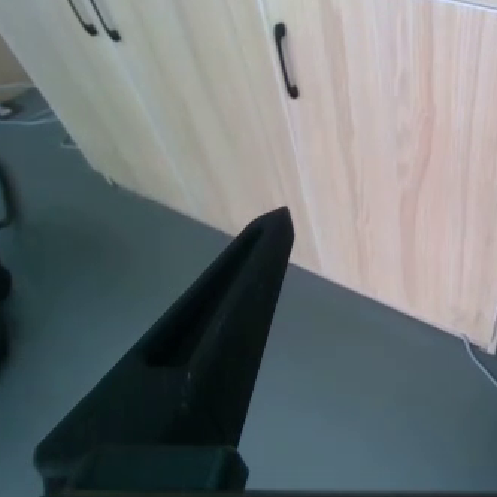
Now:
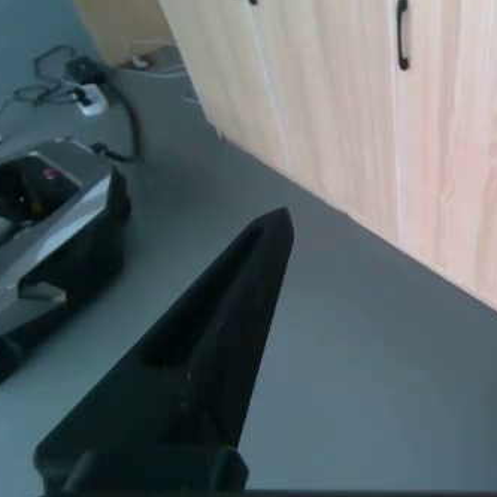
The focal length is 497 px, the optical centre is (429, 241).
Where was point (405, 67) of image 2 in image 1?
[295, 96]
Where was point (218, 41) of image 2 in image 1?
[85, 82]
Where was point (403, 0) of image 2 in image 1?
[280, 26]
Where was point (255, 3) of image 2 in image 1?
[119, 39]
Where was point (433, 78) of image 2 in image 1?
[326, 104]
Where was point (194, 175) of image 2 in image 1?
[85, 230]
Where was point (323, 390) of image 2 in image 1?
[263, 445]
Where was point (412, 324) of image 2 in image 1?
[350, 356]
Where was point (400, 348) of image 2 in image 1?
[341, 384]
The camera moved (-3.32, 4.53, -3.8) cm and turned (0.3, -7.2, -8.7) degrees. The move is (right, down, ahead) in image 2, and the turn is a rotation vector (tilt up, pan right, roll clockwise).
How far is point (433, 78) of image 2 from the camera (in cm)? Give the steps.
Same point in image 1: (326, 104)
Lens distortion: small
With the camera's turn undone = (326, 104) rotated by (-0.3, 7.2, 8.7) degrees = (411, 100)
Parallax in x = 411 - 433 = -22 px
Pixels from centre = 411 - 429 = -18 px
Depth = (focal length * move right - pixels from centre * move ahead) / parallax = (497 * (-3.32) - (-18) * (-3.8)) / (-22) = (-1650.04 - 68.4) / (-22) = -1718.44 / (-22) = 78.1 cm
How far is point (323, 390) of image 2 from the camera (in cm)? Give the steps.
Same point in image 1: (263, 445)
Lens distortion: small
With the camera's turn undone = (263, 445) rotated by (-0.3, 7.2, 8.7) degrees = (302, 419)
Parallax in y = 419 - 390 = 29 px
Pixels from centre = 419 - 241 = 178 px
Depth = (focal length * move down - pixels from centre * move ahead) / parallax = (497 * 4.53 - 178 * (-3.8)) / 29 = (2251.41 - (-676.4)) / 29 = 2927.81 / 29 = 101.0 cm
